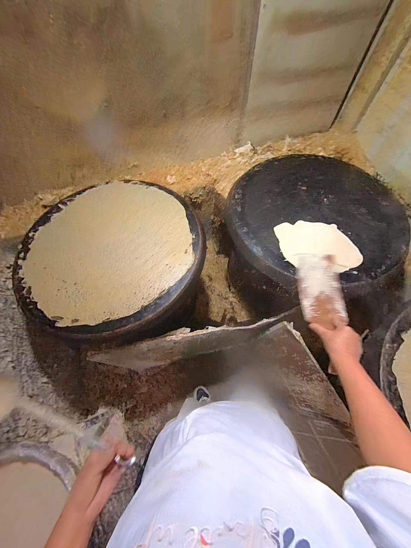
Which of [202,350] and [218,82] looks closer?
[218,82]

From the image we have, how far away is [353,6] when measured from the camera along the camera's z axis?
68.1cm

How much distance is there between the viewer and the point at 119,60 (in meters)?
0.636

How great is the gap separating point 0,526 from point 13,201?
1076mm

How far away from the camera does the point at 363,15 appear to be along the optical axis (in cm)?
71.0

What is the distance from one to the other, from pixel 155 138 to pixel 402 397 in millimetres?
1184

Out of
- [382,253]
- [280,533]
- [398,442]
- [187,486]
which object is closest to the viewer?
[280,533]

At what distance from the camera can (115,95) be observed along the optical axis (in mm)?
696

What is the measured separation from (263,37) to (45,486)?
60.70 inches

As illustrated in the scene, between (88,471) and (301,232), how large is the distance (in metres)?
0.789

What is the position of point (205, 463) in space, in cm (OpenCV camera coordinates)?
(0.1, 24.6, 25.6)

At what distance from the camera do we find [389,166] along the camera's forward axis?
85.7cm

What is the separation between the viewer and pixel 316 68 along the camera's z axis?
800mm

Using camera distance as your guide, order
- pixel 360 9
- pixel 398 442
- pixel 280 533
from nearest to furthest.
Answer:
pixel 280 533 < pixel 398 442 < pixel 360 9

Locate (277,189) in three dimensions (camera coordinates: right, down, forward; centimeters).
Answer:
(26.5, -31.3, 72.6)

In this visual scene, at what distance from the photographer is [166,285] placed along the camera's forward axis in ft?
2.003

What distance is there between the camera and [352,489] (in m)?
0.267

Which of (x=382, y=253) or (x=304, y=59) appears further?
(x=304, y=59)

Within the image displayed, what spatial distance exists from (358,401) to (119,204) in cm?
87.6

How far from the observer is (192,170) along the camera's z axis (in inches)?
38.56

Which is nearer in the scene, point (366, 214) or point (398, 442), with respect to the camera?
point (398, 442)

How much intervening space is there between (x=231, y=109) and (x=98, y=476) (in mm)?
1220

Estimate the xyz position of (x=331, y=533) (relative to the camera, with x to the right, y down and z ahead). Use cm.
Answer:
(11.7, 24.1, 18.3)
